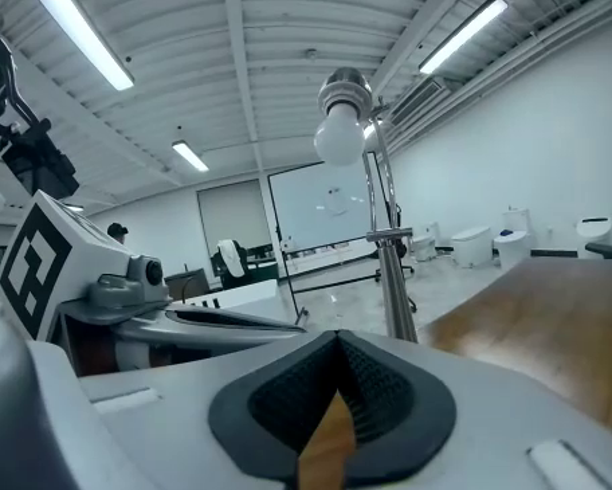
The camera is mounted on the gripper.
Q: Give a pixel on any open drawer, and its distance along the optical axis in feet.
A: Open drawer not found.
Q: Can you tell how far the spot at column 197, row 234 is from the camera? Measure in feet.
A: 13.7
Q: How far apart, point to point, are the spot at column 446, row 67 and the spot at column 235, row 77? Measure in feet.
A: 8.6
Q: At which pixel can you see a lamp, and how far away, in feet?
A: column 385, row 251, 0.7 feet
